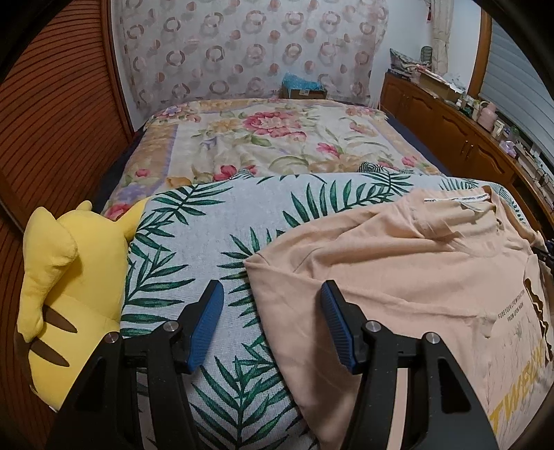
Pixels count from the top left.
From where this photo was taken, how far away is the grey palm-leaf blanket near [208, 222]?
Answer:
0.155 m
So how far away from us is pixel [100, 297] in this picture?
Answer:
0.244 m
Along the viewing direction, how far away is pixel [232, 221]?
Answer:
0.155 m
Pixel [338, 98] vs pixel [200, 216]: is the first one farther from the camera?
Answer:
Yes
